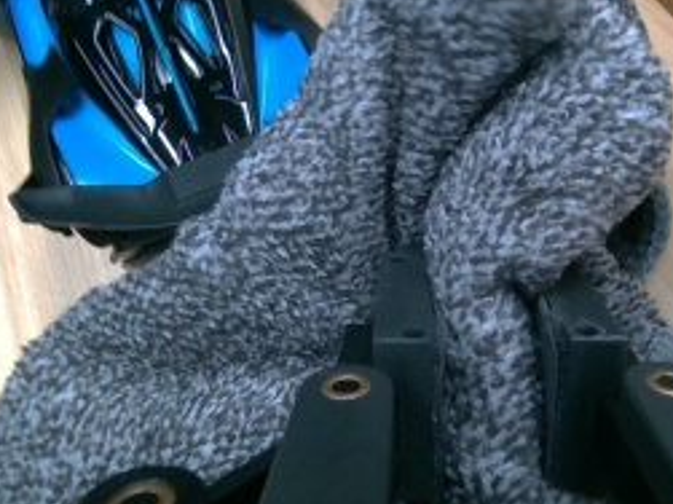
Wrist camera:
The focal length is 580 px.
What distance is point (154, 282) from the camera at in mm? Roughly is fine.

94

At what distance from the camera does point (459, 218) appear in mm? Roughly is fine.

80

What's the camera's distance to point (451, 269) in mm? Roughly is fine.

80

